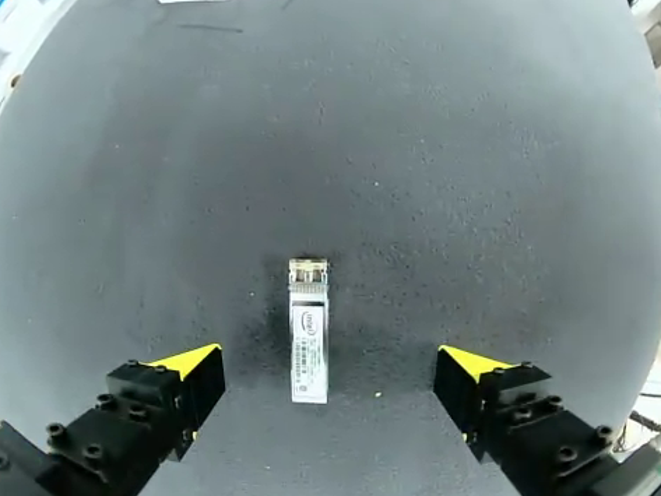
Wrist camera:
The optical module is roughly 14 millimeters across.
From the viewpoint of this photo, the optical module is 103 millimeters away.
